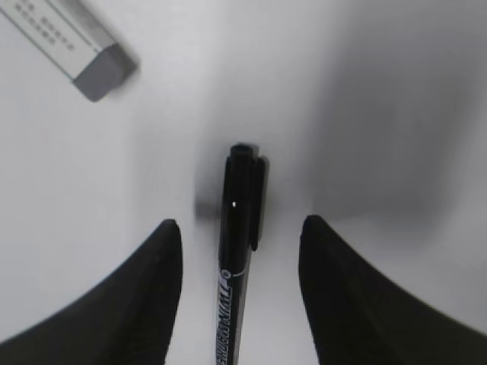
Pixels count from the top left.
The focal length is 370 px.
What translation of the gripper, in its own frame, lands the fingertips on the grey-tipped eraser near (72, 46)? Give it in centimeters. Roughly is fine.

5cm left / 6cm up / 1cm forward.

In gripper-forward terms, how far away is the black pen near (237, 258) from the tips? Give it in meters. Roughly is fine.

About 0.01m.

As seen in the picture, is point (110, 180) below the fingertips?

No.

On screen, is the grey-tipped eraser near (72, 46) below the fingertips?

No.

